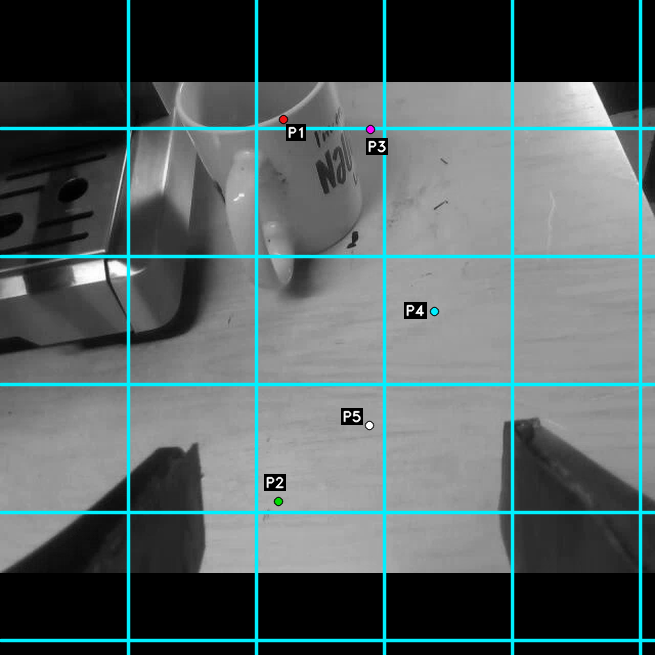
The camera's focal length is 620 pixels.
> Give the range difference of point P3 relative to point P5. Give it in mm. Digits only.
118
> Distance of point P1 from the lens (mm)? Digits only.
295
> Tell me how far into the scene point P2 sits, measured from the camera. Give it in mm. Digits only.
293
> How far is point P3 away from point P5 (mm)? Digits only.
218
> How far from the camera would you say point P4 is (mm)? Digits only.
332
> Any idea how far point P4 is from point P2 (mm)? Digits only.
126
